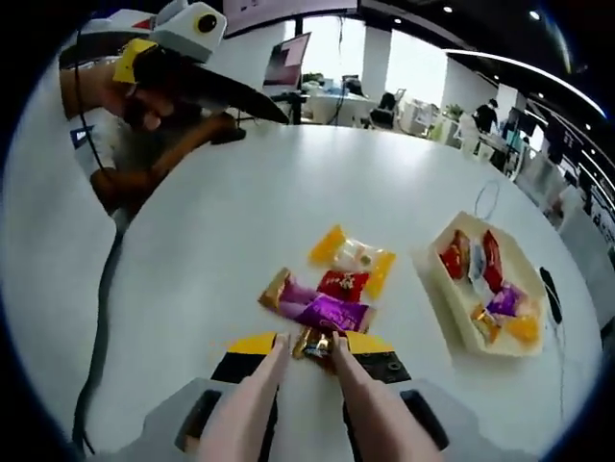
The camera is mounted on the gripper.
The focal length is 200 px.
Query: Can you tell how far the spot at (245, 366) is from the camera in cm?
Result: About 6.8cm.
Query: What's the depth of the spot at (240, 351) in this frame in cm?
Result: It's 8.1cm away.
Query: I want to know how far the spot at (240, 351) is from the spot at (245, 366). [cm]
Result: Close to 1.4cm.
